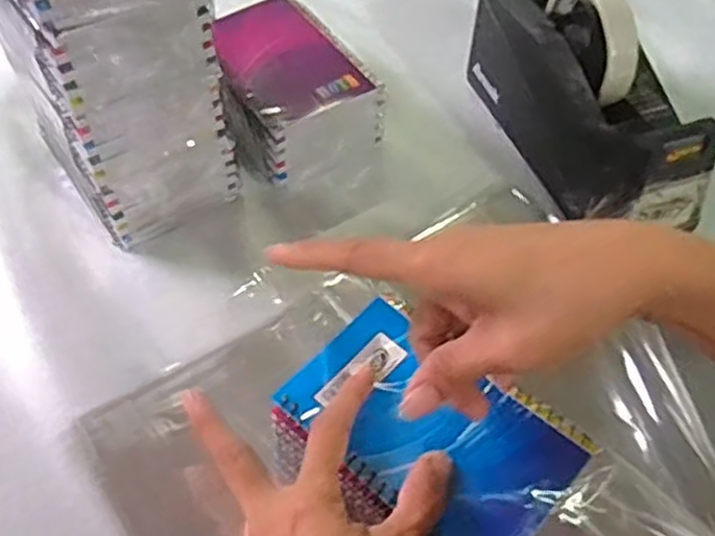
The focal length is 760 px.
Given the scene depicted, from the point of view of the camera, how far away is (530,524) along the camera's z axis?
0.337 m

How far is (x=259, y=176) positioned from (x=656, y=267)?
32.2cm

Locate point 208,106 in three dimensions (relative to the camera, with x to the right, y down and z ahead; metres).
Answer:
(-0.091, -0.098, 0.455)

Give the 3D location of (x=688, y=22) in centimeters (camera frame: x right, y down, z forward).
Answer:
(28.4, -21.2, 65.8)

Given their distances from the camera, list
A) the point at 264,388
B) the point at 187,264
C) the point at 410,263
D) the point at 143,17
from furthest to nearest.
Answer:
the point at 187,264, the point at 264,388, the point at 143,17, the point at 410,263

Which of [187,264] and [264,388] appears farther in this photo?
[187,264]

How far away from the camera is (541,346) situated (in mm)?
293

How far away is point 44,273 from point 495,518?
320 mm

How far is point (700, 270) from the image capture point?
28.7cm

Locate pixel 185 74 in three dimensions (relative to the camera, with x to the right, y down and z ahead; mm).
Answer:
(-99, -111, 427)

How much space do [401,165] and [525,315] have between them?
280 millimetres

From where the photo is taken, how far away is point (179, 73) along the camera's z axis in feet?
1.389

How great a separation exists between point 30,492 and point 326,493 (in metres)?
0.177

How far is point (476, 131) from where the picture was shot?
56.8 cm

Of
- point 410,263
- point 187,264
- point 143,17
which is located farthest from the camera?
point 187,264

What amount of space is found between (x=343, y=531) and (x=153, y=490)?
0.141 meters

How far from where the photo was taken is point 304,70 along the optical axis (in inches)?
20.79

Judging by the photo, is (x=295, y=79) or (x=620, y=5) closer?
(x=620, y=5)

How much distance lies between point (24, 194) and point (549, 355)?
39.4cm

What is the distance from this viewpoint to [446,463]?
0.347 meters

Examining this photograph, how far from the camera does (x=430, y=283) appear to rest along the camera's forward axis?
1.000 ft

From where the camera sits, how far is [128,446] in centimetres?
41.0

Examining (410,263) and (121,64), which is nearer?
(410,263)
